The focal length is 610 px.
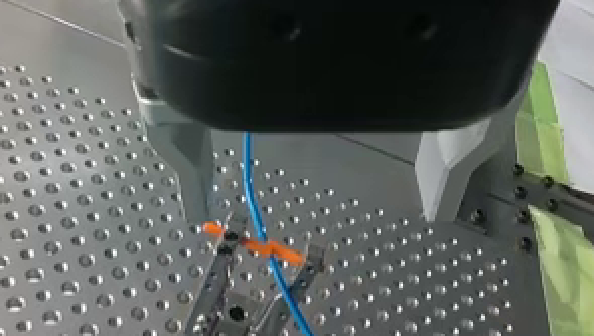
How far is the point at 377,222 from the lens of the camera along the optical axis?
1.464ft

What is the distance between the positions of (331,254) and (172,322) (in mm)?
120

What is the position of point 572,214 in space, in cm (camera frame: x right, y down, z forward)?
(23.9, 4.0, 54.2)

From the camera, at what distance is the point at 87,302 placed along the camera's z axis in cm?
32.7

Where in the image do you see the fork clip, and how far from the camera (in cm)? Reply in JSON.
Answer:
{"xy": [236, 312], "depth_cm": 21.7}

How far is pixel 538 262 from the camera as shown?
0.477 meters

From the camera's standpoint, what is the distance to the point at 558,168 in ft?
1.900

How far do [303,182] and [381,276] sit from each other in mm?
91

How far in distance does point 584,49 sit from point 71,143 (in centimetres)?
66.9

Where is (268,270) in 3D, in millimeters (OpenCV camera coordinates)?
(-18, 65, 385)

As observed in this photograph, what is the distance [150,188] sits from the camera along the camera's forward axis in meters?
0.401

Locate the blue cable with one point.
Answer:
(246, 180)

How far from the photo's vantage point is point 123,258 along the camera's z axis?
35.4 cm

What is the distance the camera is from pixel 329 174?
467 mm

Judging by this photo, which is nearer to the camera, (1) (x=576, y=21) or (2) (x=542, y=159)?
(2) (x=542, y=159)

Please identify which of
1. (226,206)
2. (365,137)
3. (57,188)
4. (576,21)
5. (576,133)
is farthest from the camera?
(576,21)

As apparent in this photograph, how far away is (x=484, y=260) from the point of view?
457mm

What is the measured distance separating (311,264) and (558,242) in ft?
1.203

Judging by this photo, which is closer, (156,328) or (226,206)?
(156,328)
